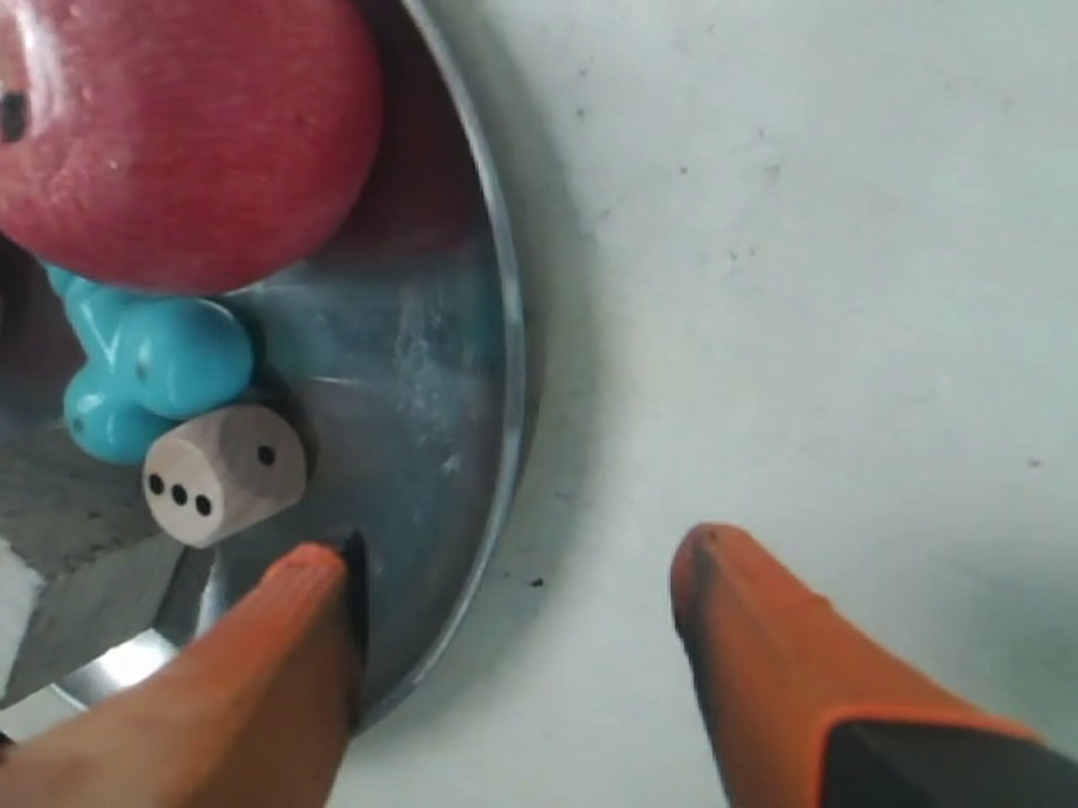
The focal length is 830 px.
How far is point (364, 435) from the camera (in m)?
0.206
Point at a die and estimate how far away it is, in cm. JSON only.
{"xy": [226, 470], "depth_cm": 19.3}
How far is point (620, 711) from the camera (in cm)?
19.5
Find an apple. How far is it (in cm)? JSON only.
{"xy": [189, 142], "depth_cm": 13.8}
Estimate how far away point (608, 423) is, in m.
0.188
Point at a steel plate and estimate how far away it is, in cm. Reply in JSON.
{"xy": [394, 332], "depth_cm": 19.6}
